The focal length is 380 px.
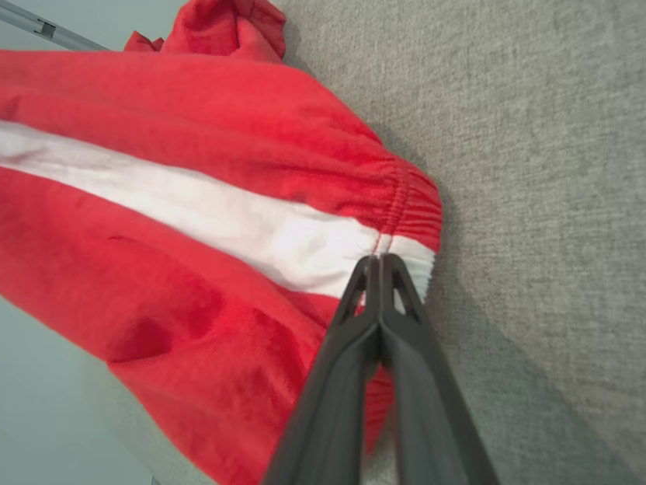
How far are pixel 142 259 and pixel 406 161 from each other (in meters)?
0.115

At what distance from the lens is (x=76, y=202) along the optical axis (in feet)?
0.572

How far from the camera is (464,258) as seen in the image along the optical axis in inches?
4.05

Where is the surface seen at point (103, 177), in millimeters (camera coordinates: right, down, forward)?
(-93, -28, 171)

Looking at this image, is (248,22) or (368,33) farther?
(248,22)

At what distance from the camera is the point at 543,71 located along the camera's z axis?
9.2 centimetres

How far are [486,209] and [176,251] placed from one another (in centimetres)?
11.5

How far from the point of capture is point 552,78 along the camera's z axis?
0.090 m

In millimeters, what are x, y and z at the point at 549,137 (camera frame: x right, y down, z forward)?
(56, -26, 89)

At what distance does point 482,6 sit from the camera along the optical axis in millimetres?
109

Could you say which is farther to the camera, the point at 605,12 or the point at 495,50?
the point at 495,50

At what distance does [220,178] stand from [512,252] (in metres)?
0.109

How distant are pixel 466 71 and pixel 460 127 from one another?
0.71 inches

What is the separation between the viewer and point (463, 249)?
103mm

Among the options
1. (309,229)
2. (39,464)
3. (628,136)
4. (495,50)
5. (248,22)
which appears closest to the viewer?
(628,136)

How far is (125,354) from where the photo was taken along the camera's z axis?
0.510 ft

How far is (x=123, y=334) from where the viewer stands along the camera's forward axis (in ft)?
0.505
